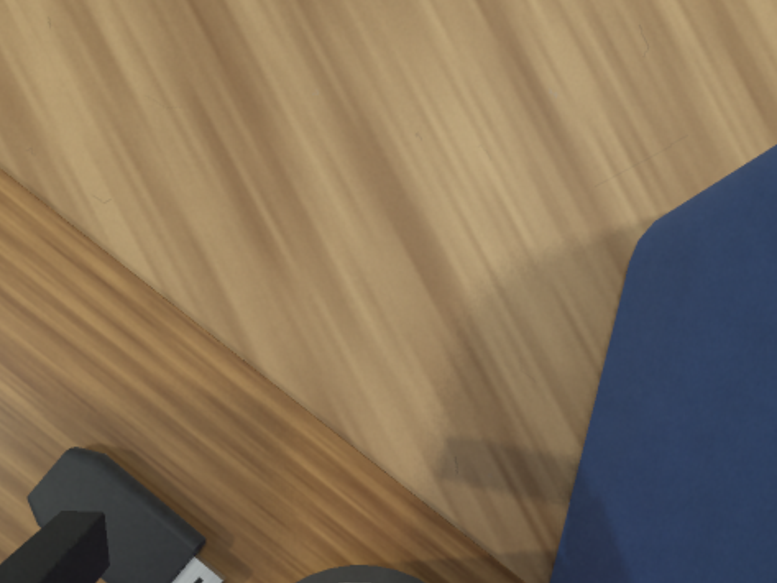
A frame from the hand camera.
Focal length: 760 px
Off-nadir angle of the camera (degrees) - 6°
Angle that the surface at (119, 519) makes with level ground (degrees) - 0°
